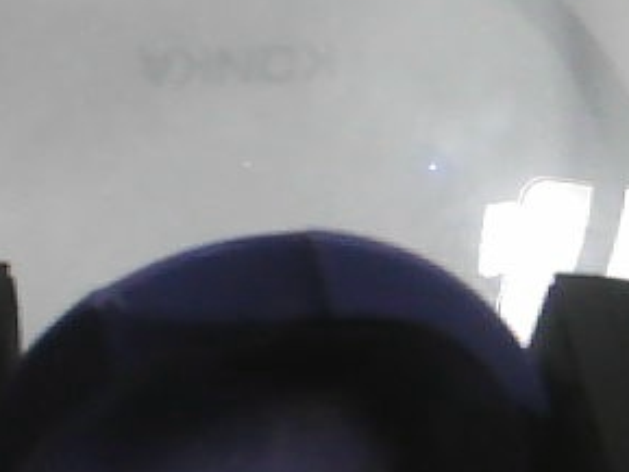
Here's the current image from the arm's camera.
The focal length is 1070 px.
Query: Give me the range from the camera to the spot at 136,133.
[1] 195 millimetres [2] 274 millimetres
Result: 1
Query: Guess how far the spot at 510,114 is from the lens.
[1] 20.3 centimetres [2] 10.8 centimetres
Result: 1
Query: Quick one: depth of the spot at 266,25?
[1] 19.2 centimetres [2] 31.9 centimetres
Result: 1
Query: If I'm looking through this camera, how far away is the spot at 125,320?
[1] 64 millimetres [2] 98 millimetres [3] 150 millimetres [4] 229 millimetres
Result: 2
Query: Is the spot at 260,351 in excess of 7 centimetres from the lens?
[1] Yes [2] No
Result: 1
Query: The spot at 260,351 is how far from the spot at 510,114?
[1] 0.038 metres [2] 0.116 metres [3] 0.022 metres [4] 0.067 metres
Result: 2
